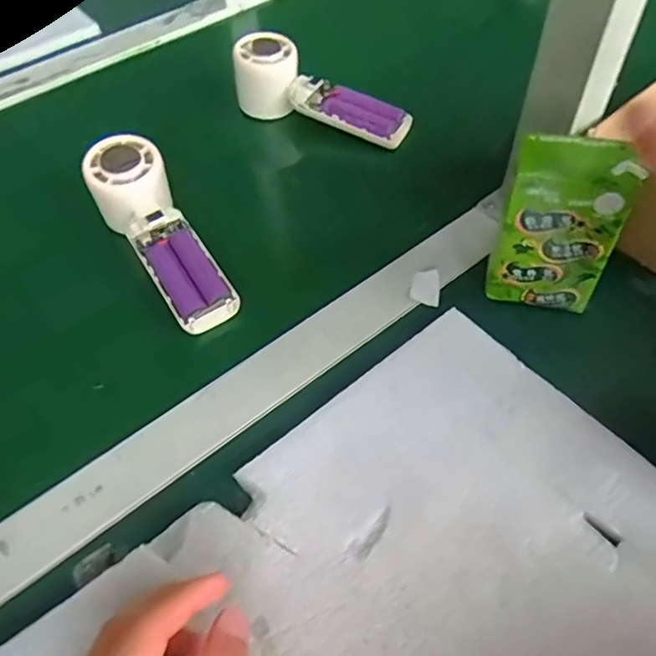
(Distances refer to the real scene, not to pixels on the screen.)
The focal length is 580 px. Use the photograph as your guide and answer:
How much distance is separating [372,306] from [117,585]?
0.750ft

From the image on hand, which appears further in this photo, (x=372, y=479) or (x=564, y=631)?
(x=372, y=479)

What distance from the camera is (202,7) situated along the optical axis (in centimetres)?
66.6

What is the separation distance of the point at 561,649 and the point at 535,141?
10.41 inches

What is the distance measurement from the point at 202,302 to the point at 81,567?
0.172 metres

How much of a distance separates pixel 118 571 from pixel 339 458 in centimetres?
12.9

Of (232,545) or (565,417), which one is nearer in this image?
(232,545)

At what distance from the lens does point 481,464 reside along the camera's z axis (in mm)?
320

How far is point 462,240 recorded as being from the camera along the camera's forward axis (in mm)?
427

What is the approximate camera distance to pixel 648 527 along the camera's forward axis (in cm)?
29.6

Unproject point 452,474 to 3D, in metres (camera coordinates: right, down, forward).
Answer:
(0.068, 0.081, 0.318)

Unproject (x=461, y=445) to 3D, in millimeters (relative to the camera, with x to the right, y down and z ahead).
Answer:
(76, 67, 329)

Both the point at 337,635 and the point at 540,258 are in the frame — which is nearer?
the point at 337,635

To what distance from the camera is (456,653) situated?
0.880ft

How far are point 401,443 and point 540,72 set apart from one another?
0.826 ft

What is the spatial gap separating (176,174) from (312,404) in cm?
43.2

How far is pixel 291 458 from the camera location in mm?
326

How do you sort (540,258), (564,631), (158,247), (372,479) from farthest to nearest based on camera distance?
(158,247) → (540,258) → (372,479) → (564,631)

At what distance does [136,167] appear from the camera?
42.1 cm

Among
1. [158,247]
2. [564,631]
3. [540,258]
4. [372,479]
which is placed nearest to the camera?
[564,631]

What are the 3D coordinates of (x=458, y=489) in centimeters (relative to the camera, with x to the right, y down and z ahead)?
(7.0, 8.7, 31.3)

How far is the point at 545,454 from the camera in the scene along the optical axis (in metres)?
0.320

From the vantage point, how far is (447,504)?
0.308 meters
